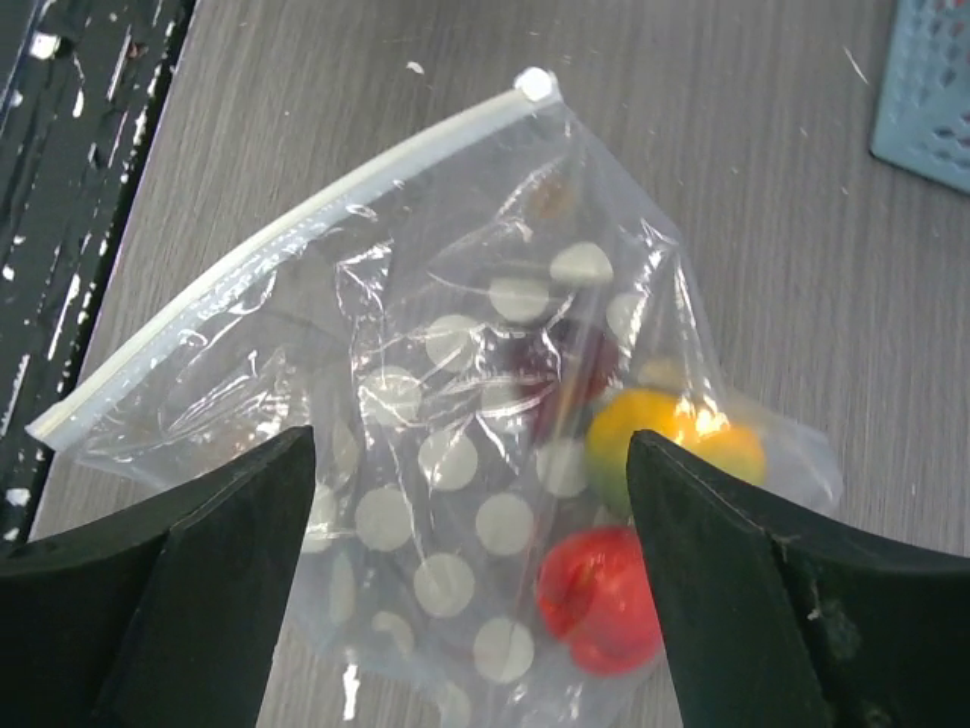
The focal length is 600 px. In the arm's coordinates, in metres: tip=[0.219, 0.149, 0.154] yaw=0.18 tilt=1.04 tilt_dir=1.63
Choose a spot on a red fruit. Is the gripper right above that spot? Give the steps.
Red fruit: at (594, 598)
Where the gripper would land: (413, 452)
Offset right in the image ≈ 0.069 m
Offset up in the image ≈ -0.060 m
Image right, in the arm's axes = (cos(yaw), sin(yaw)) = (cos(0.18), sin(0.18)) = (0.984, 0.179)
Image up, in the arm's axes = (-sin(yaw), cos(yaw)) = (-0.179, 0.984)
Move = offset right × image right + offset up × image up = 0.069 × (0.984, 0.179) + (-0.060) × (-0.179, 0.984) = (0.079, -0.047) m
New position = tip + move = (0.219, 0.149) + (0.079, -0.047) = (0.298, 0.102) m
Distance to move = √(0.079² + (-0.047)²) = 0.092 m
Lined up (within 0.02 m)? 0.092 ≥ 0.02, so no
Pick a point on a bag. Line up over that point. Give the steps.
Bag: at (476, 314)
Where the gripper would land: (413, 452)
Offset right in the image ≈ 0.031 m
Offset up in the image ≈ 0.070 m
Image right, in the arm's axes = (cos(yaw), sin(yaw)) = (cos(0.18), sin(0.18)) = (0.984, 0.179)
Image up, in the arm's axes = (-sin(yaw), cos(yaw)) = (-0.179, 0.984)
Move = offset right × image right + offset up × image up = 0.031 × (0.984, 0.179) + 0.070 × (-0.179, 0.984) = (0.018, 0.074) m
New position = tip + move = (0.219, 0.149) + (0.018, 0.074) = (0.237, 0.223) m
Distance to move = √(0.018² + 0.074²) = 0.076 m
Already lined up (within 0.02 m)? 0.076 ≥ 0.02, so no
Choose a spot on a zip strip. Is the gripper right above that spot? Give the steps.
Zip strip: at (284, 238)
Where the gripper would land: (413, 452)
Offset right in the image ≈ -0.055 m
Offset up in the image ≈ 0.075 m
Image right, in the arm's axes = (cos(yaw), sin(yaw)) = (cos(0.18), sin(0.18)) = (0.984, 0.179)
Image up, in the arm's axes = (-sin(yaw), cos(yaw)) = (-0.179, 0.984)
Move = offset right × image right + offset up × image up = -0.055 × (0.984, 0.179) + 0.075 × (-0.179, 0.984) = (-0.068, 0.064) m
New position = tip + move = (0.219, 0.149) + (-0.068, 0.064) = (0.151, 0.213) m
Distance to move = √((-0.068)² + 0.064²) = 0.093 m
Lined up (within 0.02 m)? 0.093 ≥ 0.02, so no
